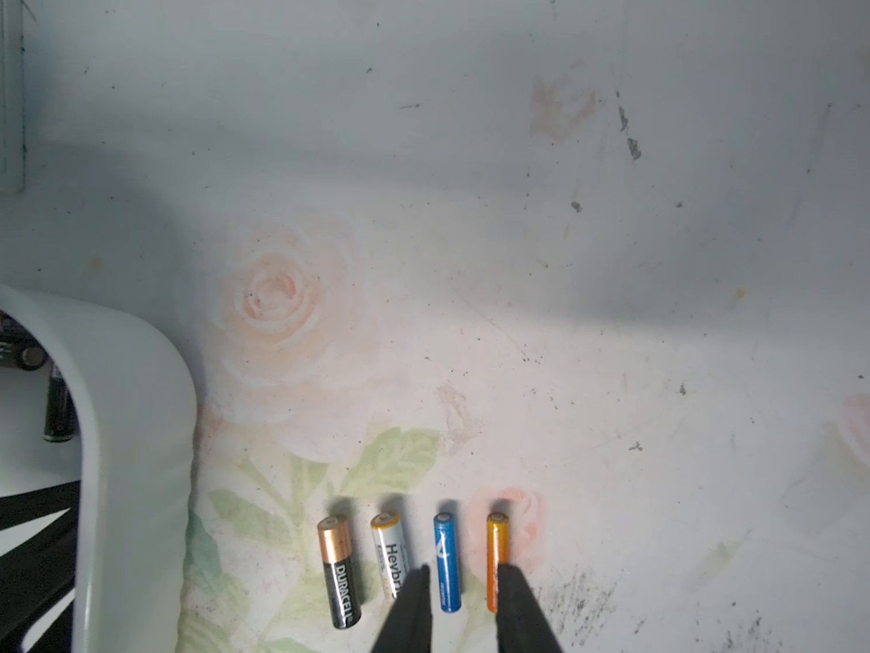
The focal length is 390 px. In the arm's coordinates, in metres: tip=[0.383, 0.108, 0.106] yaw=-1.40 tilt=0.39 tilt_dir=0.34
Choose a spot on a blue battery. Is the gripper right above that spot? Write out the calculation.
Blue battery: at (443, 523)
Spot straight below the gripper: (465, 453)
Offset right in the image ~ -0.010 m
Offset up in the image ~ -0.030 m
Image right, in the arm's axes = (cos(yaw), sin(yaw)) = (cos(-1.40), sin(-1.40)) = (0.170, -0.985)
Image up, in the arm's axes = (-sin(yaw), cos(yaw)) = (0.985, 0.170)
Move = offset right * image right + offset up * image up = -0.010 * (0.170, -0.985) + (-0.030) * (0.985, 0.170) = (-0.031, 0.005) m
New position = tip + move = (0.383, 0.108) + (-0.031, 0.005) = (0.352, 0.113) m
Distance to move = sqrt((-0.031)**2 + 0.005**2) = 0.031 m
Lined up (within 0.02 m)? 0.031 >= 0.02, so no
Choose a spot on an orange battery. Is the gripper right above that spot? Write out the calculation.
Orange battery: at (497, 520)
Spot straight below the gripper: (465, 453)
Offset right in the image ~ 0.014 m
Offset up in the image ~ -0.029 m
Image right, in the arm's axes = (cos(yaw), sin(yaw)) = (cos(-1.40), sin(-1.40)) = (0.170, -0.985)
Image up, in the arm's axes = (-sin(yaw), cos(yaw)) = (0.985, 0.170)
Move = offset right * image right + offset up * image up = 0.014 * (0.170, -0.985) + (-0.029) * (0.985, 0.170) = (-0.026, -0.019) m
New position = tip + move = (0.383, 0.108) + (-0.026, -0.019) = (0.357, 0.089) m
Distance to move = sqrt((-0.026)**2 + (-0.019)**2) = 0.032 m
Lined up (within 0.02 m)? 0.032 >= 0.02, so no
